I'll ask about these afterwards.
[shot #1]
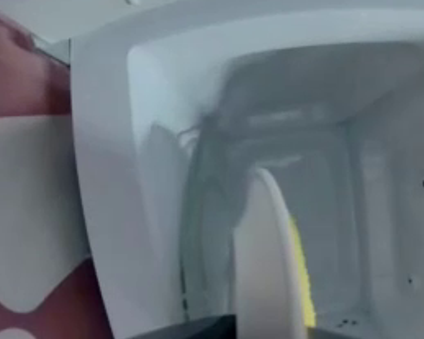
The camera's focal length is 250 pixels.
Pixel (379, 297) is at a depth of 26.1 cm.
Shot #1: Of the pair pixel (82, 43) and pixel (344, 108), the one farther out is pixel (344, 108).
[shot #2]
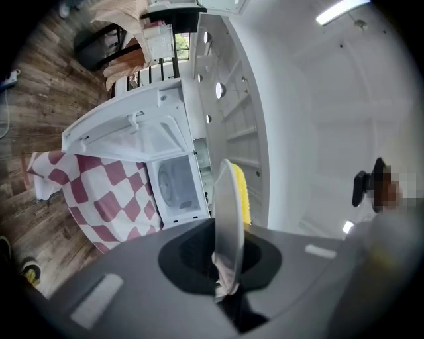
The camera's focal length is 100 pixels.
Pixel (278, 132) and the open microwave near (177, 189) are 179.0 cm apart.
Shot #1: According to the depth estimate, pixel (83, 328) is 8.9 cm from the camera.
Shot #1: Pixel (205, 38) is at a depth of 9.2 cm.
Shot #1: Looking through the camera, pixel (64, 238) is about 9.4 cm away.
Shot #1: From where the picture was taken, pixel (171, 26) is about 8.5 cm away.
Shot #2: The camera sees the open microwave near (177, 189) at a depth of 46.9 cm.
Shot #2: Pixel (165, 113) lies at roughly 12.0 cm from the camera.
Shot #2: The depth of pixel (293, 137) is 159.2 cm.
